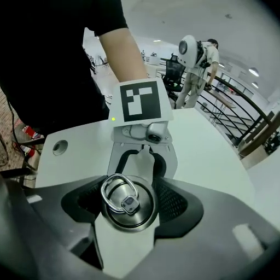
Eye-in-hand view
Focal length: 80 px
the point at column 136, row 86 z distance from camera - 3.6 inches
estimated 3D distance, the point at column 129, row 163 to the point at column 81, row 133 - 8.5 inches
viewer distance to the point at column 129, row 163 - 9.1 inches
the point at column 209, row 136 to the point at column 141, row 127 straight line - 14.6 inches
